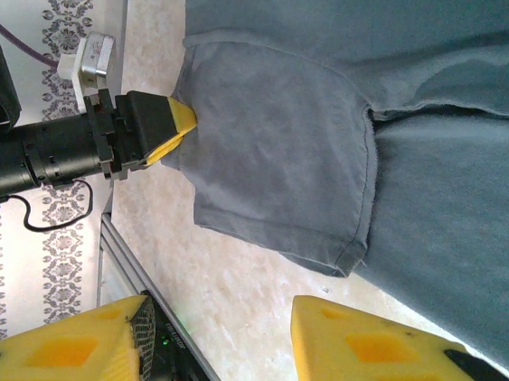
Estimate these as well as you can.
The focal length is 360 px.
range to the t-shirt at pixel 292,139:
26.5cm.
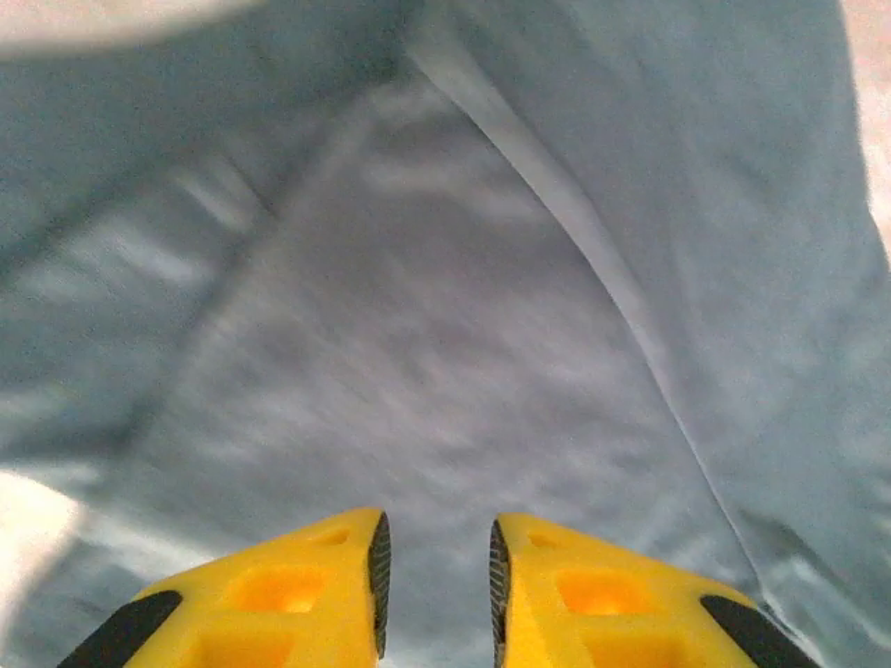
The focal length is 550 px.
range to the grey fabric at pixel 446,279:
16.0cm.
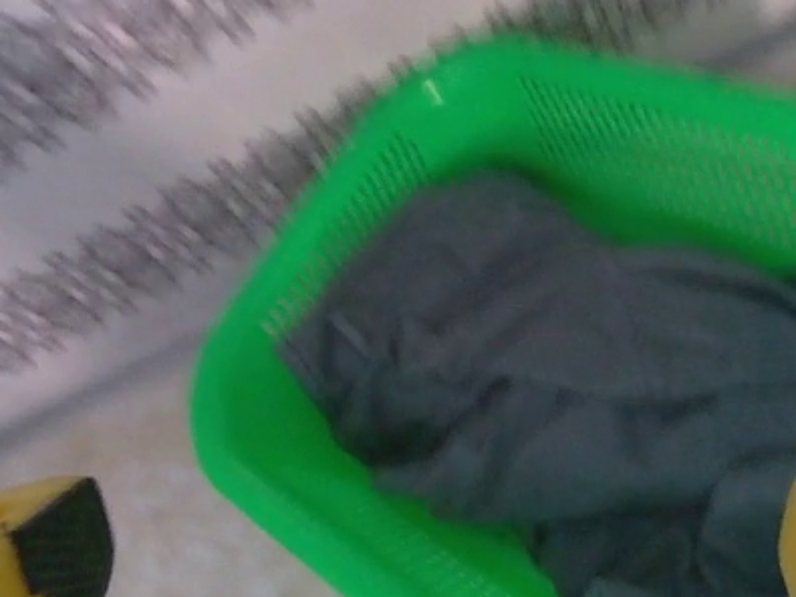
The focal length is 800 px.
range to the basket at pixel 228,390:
38.4cm.
